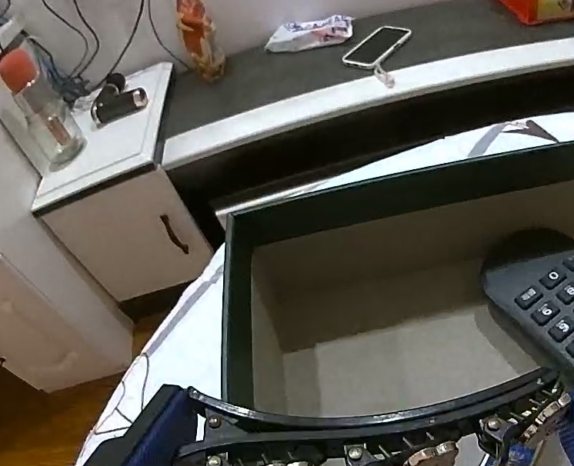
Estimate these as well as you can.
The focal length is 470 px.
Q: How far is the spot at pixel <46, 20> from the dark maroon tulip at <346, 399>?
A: I don't see any dark maroon tulip in this image.
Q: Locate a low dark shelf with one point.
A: <424, 59>
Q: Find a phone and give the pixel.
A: <378, 48>
